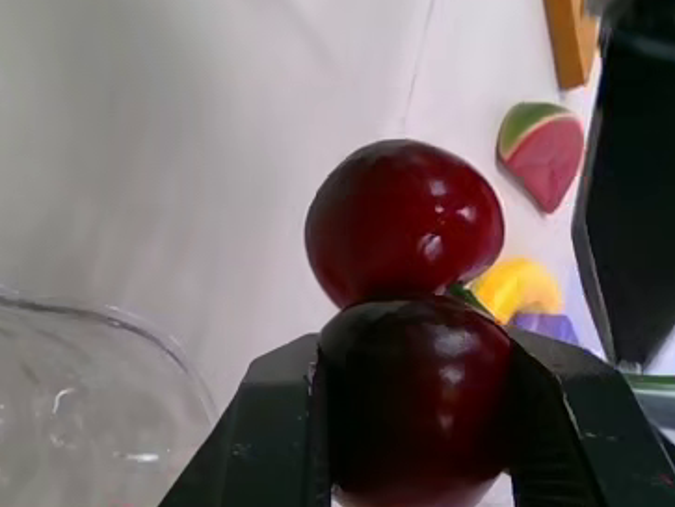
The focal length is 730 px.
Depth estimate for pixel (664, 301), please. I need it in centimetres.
13.6 cm
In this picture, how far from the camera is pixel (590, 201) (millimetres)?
140 mm
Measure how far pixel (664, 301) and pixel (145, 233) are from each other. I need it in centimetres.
16.4 cm
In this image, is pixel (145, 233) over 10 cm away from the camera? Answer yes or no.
yes
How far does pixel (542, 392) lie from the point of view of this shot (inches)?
3.2 in
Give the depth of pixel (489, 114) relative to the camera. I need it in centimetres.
50.9 cm
